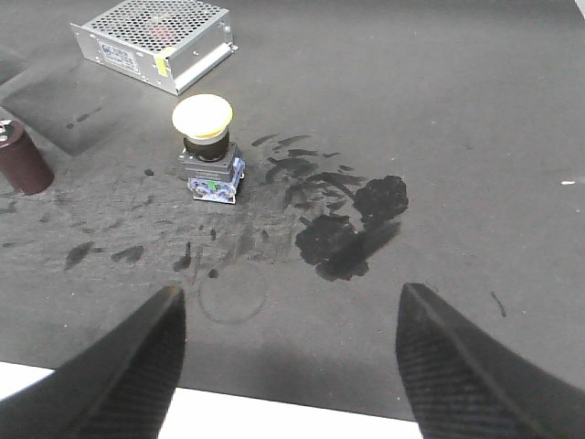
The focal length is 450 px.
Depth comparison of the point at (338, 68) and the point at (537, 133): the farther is the point at (338, 68).
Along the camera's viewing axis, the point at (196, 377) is 25.9 cm out.
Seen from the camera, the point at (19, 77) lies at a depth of 45.5 cm.
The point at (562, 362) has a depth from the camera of 26.0 cm.
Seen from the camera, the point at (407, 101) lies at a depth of 41.5 cm.
